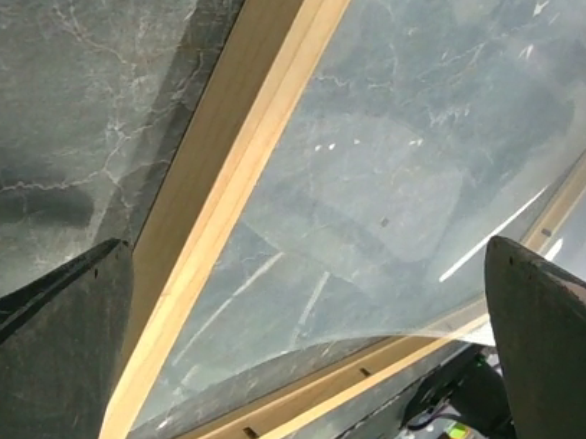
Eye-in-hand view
How far from the camera would you say the point at (x=481, y=56) is?
1: 11 cm
2: 24 cm
2: 24 cm

The point at (x=357, y=213) and the point at (x=141, y=111): distance?
1: 13 cm
2: 6 cm
1: 13 cm

I'm trying to figure out if the point at (x=457, y=410) or the point at (x=137, y=425) is closer to the camera. Which?
1: the point at (x=137, y=425)
2: the point at (x=457, y=410)
1: the point at (x=137, y=425)

Using depth, how far is the point at (x=137, y=425) from the point at (x=298, y=218)?
1: 6 cm
2: 10 cm
3: 15 cm
4: 24 cm
2: 10 cm

Is the separation between the point at (x=7, y=136) and the camera under 18 cm?
1: Yes
2: No
1: Yes

Give me the range from the camera to the point at (x=298, y=218).
1: 33 cm
2: 15 cm
3: 22 cm
4: 49 cm
3: 22 cm

What is the depth value of the point at (x=357, y=213)?
1: 48 cm
2: 25 cm
3: 90 cm
2: 25 cm

